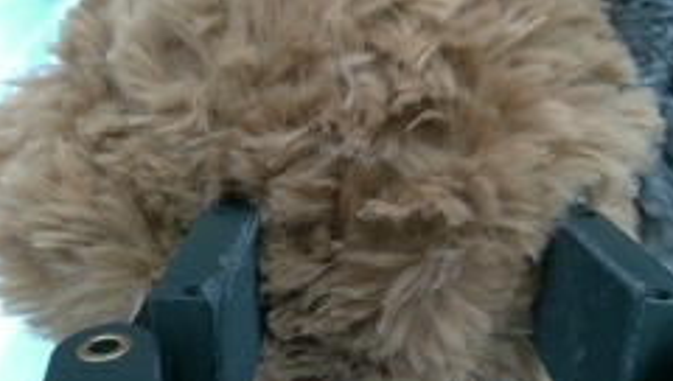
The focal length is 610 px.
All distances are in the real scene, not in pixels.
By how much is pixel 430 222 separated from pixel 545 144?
2.2 cm

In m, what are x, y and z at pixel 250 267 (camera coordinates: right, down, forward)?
(-0.012, 0.011, 0.087)

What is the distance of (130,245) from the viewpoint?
98 millimetres

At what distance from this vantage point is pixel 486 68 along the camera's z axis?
8.9 cm

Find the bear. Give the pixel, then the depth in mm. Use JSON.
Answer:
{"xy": [363, 71], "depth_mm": 87}

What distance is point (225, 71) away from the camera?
0.299ft

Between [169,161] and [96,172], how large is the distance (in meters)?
0.014

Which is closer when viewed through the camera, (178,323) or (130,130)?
(178,323)

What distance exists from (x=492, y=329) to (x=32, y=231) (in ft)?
0.245

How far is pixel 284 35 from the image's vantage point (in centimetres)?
8.9

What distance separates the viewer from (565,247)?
85mm

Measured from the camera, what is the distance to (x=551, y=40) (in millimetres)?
92

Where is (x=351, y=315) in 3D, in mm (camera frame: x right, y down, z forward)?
(2, 18, 90)

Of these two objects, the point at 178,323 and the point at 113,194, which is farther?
the point at 113,194

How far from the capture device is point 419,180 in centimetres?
8.6

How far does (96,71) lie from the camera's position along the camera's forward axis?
0.105 metres

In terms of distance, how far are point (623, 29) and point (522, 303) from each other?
0.161 ft
